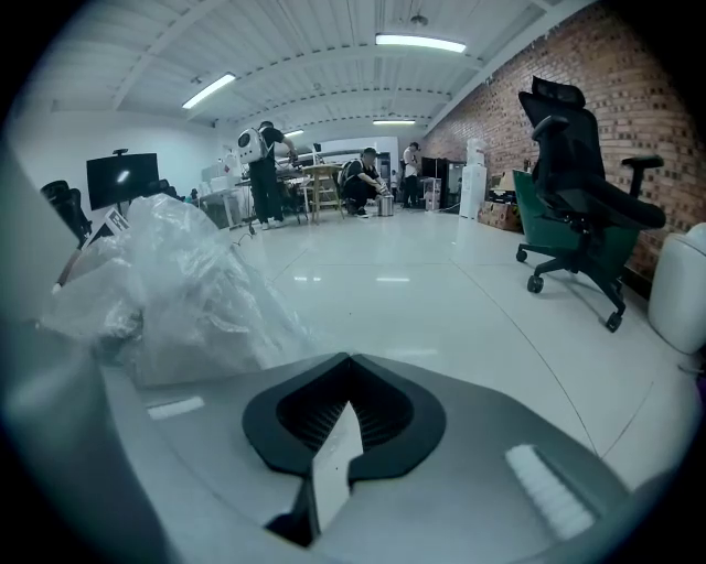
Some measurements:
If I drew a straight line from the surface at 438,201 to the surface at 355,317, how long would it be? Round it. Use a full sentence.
The straight-line distance between the surface at 438,201 and the surface at 355,317 is 402 centimetres.
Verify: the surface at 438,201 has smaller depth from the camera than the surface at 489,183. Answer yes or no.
No
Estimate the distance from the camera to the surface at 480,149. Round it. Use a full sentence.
The camera depth at the surface at 480,149 is 178 centimetres.
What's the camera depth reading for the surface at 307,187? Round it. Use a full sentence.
The surface at 307,187 is at a depth of 430 centimetres.
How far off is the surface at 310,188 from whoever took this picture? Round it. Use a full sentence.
The surface at 310,188 appears at a camera distance of 453 centimetres.
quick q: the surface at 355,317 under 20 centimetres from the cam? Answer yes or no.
No
